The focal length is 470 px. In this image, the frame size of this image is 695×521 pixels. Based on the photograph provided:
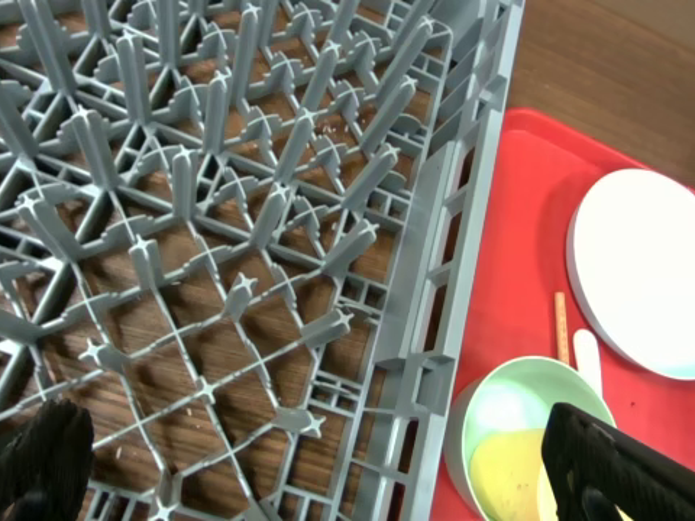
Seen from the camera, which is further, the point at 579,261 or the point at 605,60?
the point at 605,60

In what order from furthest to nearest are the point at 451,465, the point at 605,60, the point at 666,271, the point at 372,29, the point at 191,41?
the point at 605,60, the point at 666,271, the point at 372,29, the point at 191,41, the point at 451,465

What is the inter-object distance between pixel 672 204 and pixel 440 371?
13.20 inches

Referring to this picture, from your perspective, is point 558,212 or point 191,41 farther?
point 558,212

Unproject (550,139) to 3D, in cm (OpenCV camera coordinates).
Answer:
(18.4, -11.0, 43.8)

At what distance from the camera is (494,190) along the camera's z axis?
40.6 centimetres

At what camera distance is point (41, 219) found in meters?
0.21

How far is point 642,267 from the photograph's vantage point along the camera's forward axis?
432mm

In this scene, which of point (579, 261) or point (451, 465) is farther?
point (579, 261)

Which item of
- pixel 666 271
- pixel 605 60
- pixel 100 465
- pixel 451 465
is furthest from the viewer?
pixel 605 60

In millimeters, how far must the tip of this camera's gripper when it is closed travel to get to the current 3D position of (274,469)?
221

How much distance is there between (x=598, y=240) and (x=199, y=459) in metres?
0.37

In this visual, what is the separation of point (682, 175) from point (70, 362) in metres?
0.57

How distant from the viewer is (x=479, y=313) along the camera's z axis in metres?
0.37

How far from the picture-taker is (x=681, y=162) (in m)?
0.49

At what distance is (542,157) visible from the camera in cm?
43.3

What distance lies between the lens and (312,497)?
27.7 centimetres

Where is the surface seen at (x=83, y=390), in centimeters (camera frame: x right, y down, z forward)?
(-15.7, 7.7, 26.8)

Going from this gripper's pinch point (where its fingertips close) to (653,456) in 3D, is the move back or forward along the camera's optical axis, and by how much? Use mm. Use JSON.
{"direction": "back", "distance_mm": 23}

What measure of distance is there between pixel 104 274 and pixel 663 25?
2.081 ft

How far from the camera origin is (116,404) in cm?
27.1

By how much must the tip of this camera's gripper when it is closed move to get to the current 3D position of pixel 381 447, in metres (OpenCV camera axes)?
(0.026, 0.075, 0.179)

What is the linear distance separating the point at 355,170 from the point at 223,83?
13.6 cm

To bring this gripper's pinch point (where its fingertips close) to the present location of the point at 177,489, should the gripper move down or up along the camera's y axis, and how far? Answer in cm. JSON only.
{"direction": "down", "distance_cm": 9.5}

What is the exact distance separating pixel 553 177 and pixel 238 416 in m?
0.34

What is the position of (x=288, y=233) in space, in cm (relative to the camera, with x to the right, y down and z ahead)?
(-4.2, -1.9, 32.9)

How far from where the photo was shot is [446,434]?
12.03 inches
